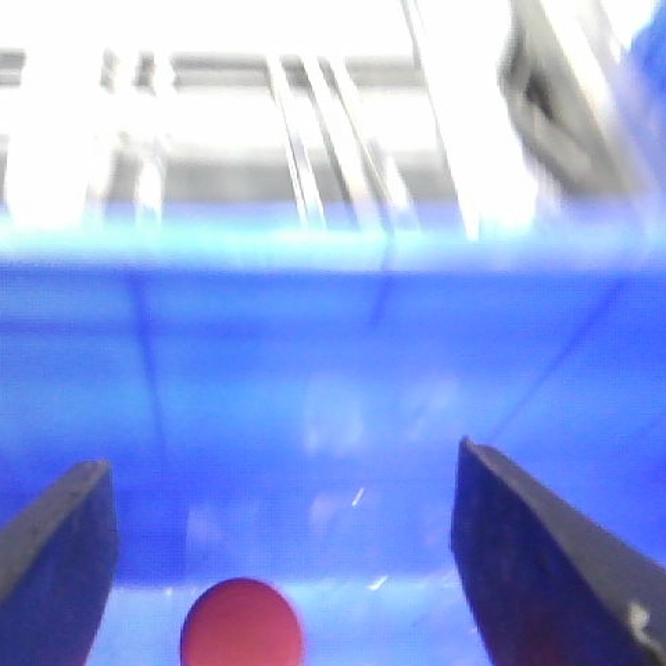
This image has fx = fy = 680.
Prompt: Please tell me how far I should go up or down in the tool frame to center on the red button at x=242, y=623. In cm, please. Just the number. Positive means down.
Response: +9.9

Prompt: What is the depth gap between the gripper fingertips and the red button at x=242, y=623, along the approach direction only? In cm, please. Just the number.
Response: 7.4

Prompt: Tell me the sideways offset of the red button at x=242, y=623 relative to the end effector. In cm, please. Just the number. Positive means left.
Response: +1.3

